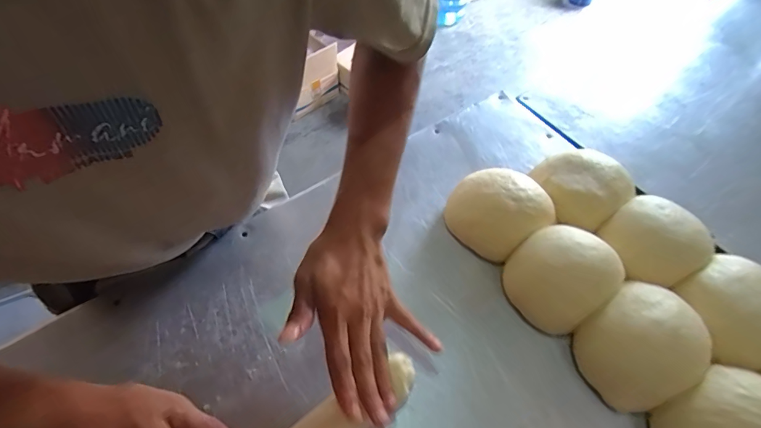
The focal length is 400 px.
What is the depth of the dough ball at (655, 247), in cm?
42.4
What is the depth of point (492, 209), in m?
0.420
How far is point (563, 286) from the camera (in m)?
0.370
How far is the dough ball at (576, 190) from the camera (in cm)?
47.8
